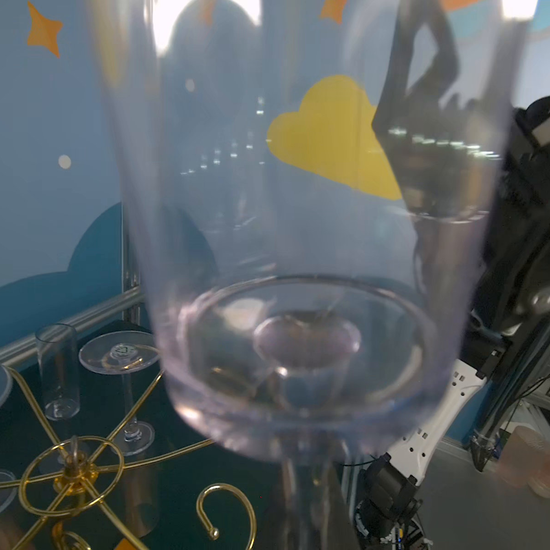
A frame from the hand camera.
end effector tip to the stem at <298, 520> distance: 20 mm
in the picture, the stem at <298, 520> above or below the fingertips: below
